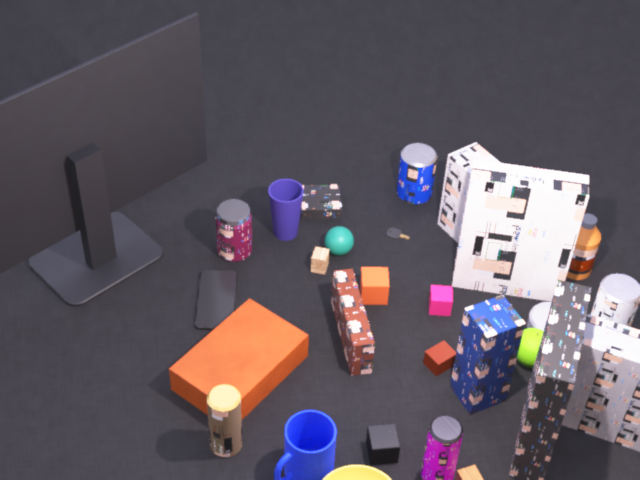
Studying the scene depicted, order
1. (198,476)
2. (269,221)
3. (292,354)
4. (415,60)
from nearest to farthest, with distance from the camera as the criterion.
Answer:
(198,476), (292,354), (269,221), (415,60)

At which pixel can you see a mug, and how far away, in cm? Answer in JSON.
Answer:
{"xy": [308, 437], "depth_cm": 172.9}

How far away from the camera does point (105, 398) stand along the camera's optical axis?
181.5 centimetres

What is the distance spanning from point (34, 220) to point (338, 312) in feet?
1.863

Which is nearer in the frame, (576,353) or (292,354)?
(576,353)

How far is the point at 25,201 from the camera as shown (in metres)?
1.830

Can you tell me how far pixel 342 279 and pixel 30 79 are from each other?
100.2 cm

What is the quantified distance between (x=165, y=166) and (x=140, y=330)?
1.082 feet

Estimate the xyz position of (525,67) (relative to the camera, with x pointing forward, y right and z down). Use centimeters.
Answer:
(255.6, 49.8, -41.8)

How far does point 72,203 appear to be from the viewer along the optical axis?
6.282ft

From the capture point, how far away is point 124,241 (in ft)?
6.804

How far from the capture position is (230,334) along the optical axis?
1.849 metres

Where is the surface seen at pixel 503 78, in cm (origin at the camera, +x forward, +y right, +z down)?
(252.1, 43.9, -38.6)

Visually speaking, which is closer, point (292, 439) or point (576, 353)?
point (576, 353)

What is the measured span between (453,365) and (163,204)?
2.279ft

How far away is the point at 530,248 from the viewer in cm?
192.4

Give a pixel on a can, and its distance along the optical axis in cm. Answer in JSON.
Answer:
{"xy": [224, 420], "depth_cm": 166.2}

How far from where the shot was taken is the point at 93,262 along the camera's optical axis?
2003mm

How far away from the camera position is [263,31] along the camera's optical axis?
8.632ft
